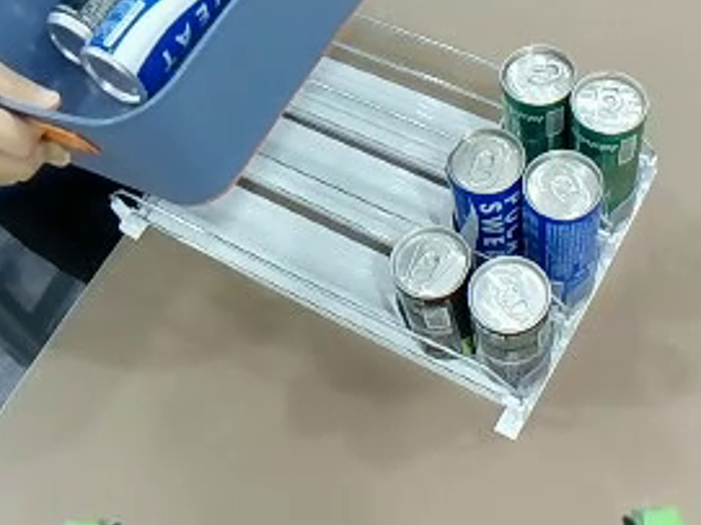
I want to know how far the surface at 115,37 is from the camera.
A: 112 cm
B: 55 cm
B: 55 cm
Along the viewing direction, how far away is the surface at 381,422?
A: 43 cm
B: 67 cm
B: 67 cm
Give the depth of the surface at 50,453 relative to the camera.
A: 71 cm
B: 298 cm
C: 145 cm
A: 71 cm
Which lies at a shorter distance from the camera: the surface at 666,368 or the surface at 146,140?
A: the surface at 146,140
B: the surface at 666,368
A: the surface at 146,140
Depth reading at the surface at 221,394?
A: 155 cm
B: 340 cm
C: 70 cm
C: 70 cm
Need depth of the surface at 461,89 from the camera.
A: 39 cm
B: 161 cm
C: 19 cm
D: 79 cm
D: 79 cm
For the log: distance between the surface at 221,394 and the surface at 50,453?
A: 15 cm
B: 7 cm
C: 32 cm
D: 3 cm
A: 15 cm
Estimate the real-world distance between the surface at 115,37 and the surface at 666,368.
A: 45 cm
B: 22 cm
A: 45 cm
